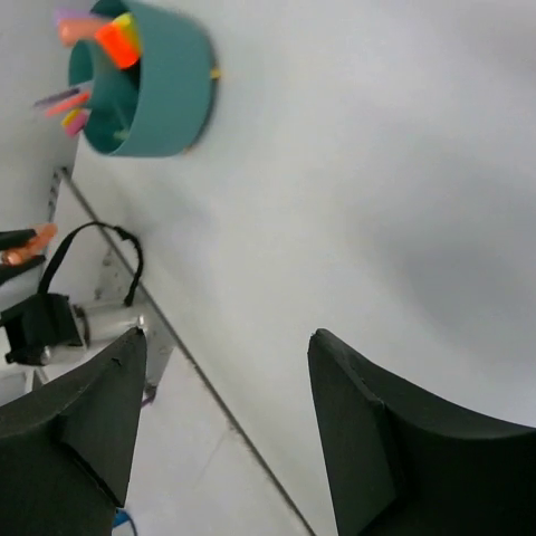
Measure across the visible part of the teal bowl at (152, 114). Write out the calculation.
Real span ~ 14.4 cm
Edges: (68, 76), (213, 81)
Apparent span = sqrt((213 - 68)**2 + (81 - 76)**2) = 145 px
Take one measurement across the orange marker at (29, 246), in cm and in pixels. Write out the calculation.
Real span ~ 4.4 cm
Edges: (6, 264), (56, 227)
Apparent span = sqrt((56 - 6)**2 + (264 - 227)**2) = 62 px
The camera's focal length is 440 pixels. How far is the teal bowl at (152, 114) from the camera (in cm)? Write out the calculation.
Depth = focal length * real span / apparent span = 440 * 14.4 / 145 = 43.7 cm
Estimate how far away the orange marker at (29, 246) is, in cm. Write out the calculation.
Depth = focal length * real span / apparent span = 440 * 4.4 / 62 = 31.2 cm
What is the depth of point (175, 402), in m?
0.570
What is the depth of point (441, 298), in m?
0.303
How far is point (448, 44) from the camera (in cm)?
28.0
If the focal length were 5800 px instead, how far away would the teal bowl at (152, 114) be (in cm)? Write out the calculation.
Depth = focal length * real span / apparent span = 5800 * 14.4 / 145 = 576.0 cm
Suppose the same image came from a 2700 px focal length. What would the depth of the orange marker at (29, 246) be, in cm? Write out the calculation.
Depth = focal length * real span / apparent span = 2700 * 4.4 / 62 = 191.6 cm
